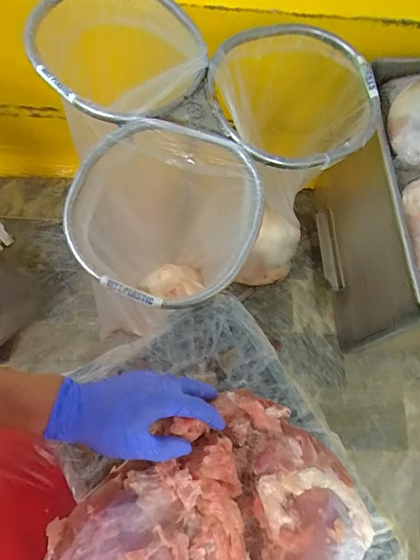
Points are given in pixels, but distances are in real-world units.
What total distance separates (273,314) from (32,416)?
1.089m

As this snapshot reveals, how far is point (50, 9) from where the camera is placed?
711mm

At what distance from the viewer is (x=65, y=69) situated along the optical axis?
923 mm

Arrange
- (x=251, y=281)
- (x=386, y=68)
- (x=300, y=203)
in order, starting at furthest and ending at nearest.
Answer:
(x=300, y=203), (x=251, y=281), (x=386, y=68)

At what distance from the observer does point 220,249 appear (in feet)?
3.310

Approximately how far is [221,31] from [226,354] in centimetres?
77.5

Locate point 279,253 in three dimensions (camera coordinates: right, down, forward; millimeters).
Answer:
(220, -83, 1154)

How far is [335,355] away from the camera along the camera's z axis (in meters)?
1.282

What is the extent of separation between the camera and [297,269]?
54.37 inches

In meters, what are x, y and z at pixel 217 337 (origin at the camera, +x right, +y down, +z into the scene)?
(0.013, 0.092, 0.582)

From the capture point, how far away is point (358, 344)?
3.162 feet

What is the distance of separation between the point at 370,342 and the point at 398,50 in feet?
2.397

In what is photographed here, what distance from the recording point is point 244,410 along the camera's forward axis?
43.4 centimetres

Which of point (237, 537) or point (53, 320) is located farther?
point (53, 320)

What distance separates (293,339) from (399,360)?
37.7cm

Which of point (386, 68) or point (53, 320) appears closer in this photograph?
point (386, 68)

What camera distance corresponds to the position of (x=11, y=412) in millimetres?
329

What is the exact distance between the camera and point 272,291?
1355 mm

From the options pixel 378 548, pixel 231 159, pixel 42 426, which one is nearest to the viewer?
pixel 42 426

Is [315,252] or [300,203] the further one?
[300,203]

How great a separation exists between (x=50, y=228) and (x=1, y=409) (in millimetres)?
1183

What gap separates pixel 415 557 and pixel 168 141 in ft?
4.624

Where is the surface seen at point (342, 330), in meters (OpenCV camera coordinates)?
(0.381, 0.146, 1.046)
